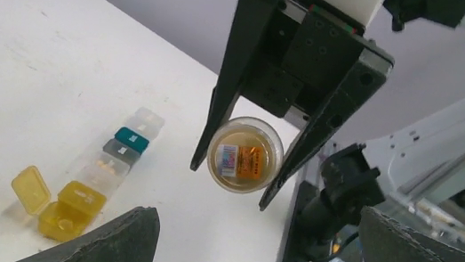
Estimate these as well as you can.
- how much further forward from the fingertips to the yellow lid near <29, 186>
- 4.1 inches.
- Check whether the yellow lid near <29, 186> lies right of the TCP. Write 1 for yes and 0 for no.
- 0
